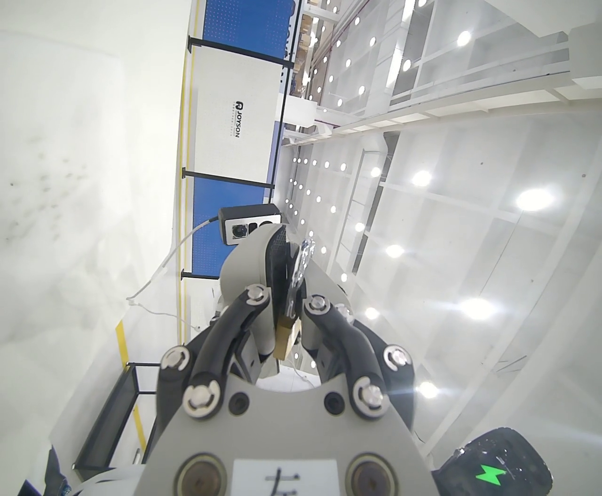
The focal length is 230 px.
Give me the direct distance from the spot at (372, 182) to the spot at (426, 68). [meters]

Roughly 4.106m.

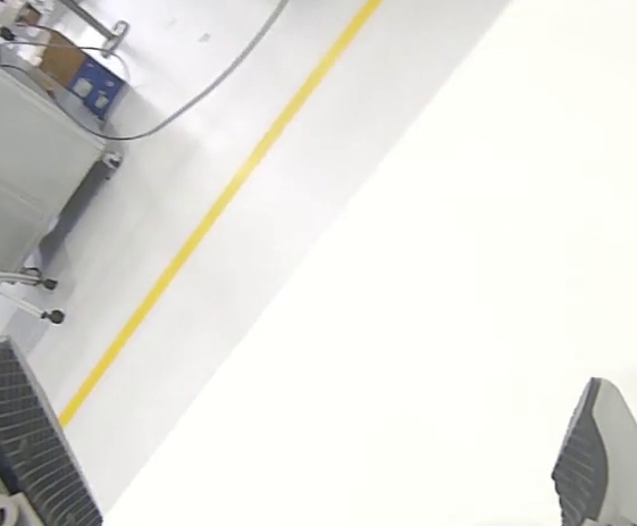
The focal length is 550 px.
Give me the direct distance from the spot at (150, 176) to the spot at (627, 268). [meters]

Roughly 2.684m.

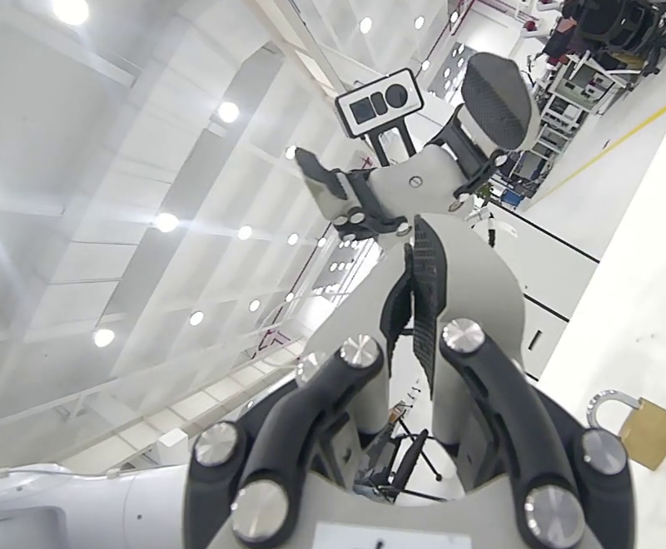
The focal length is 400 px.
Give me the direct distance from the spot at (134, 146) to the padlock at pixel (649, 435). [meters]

Roughly 3.733m.

